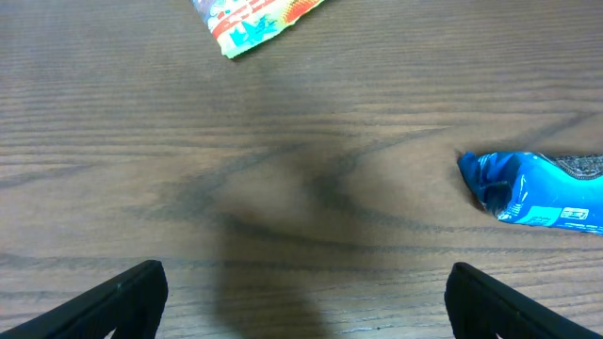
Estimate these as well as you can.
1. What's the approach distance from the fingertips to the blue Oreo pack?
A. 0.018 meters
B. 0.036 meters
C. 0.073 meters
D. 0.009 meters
C
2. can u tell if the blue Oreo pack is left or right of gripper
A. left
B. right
B
